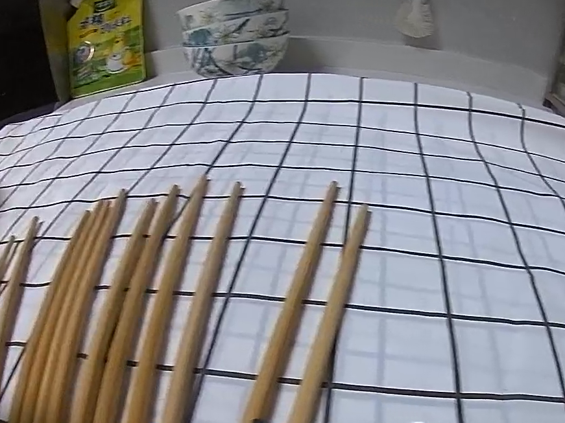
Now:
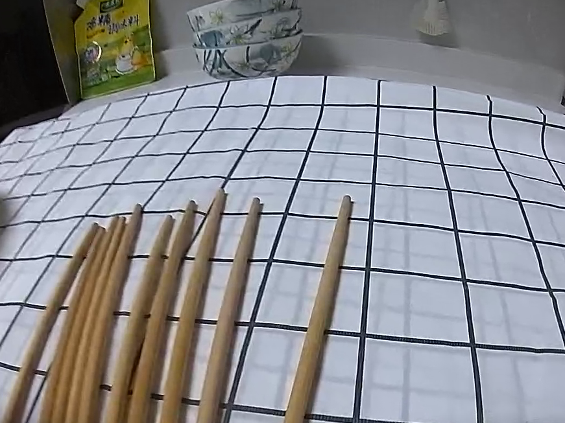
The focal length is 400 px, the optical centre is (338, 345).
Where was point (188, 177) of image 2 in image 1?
[173, 165]
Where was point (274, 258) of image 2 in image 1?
[253, 236]
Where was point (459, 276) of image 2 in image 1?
[436, 253]
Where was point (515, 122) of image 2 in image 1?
[495, 117]
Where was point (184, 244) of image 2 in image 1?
[166, 224]
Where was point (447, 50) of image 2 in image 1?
[430, 51]
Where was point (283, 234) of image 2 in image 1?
[263, 214]
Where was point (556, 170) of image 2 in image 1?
[534, 161]
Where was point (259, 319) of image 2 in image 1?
[236, 290]
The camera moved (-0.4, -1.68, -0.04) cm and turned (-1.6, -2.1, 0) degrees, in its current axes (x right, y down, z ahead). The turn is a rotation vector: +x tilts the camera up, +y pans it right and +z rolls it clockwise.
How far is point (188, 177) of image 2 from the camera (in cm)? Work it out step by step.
Match in image 1: (173, 165)
Lens distortion: too large to triangulate
Depth by eye ~ 23.6 cm
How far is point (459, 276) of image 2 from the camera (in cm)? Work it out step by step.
Match in image 1: (436, 253)
Lens distortion: too large to triangulate
Depth by eye ~ 18.4 cm
